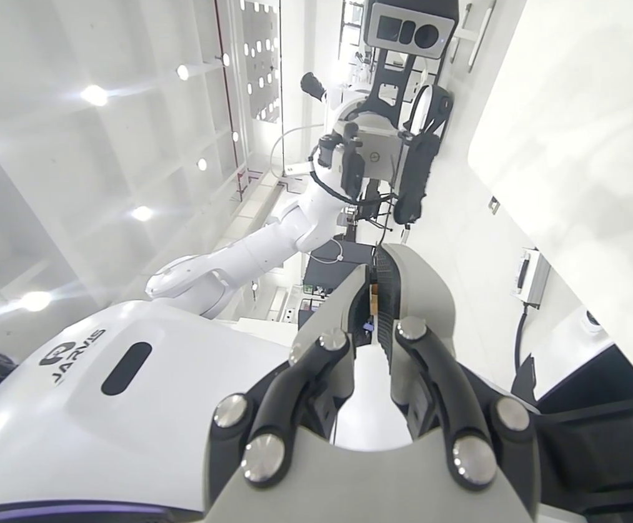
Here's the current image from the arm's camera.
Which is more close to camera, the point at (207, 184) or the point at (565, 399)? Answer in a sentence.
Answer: Between the point at (207, 184) and the point at (565, 399), the lens is nearest to the point at (565, 399).
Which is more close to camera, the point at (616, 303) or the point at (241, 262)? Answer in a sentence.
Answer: Between the point at (616, 303) and the point at (241, 262), the lens is nearest to the point at (616, 303).
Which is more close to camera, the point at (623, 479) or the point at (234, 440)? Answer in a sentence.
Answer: Between the point at (623, 479) and the point at (234, 440), the lens is nearest to the point at (234, 440).
